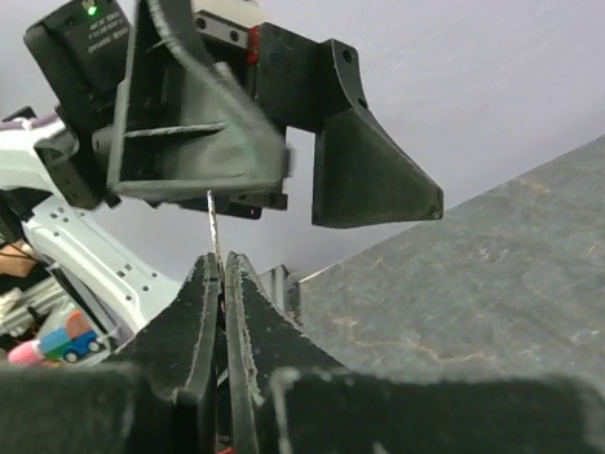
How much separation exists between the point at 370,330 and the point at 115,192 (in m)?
0.451

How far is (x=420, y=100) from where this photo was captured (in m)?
0.775

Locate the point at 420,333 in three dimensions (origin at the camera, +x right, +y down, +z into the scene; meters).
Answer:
(0.115, 0.105, 0.583)

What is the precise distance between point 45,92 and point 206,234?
1.011 feet

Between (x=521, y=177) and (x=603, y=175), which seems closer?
(x=603, y=175)

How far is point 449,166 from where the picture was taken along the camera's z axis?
0.818m

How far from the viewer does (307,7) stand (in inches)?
28.13

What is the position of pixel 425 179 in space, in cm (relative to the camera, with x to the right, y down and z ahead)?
(5.1, -2.0, 24.4)

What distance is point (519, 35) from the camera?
0.749 metres

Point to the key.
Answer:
[213, 227]

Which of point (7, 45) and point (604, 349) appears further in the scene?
point (7, 45)

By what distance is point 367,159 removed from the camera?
266 millimetres

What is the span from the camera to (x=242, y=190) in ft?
0.630

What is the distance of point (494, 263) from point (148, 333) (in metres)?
0.581

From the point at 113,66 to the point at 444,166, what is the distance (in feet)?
1.958

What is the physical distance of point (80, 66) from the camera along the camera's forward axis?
0.300 m

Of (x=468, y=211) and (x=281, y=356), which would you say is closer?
(x=281, y=356)

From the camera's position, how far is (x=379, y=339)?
0.605 m
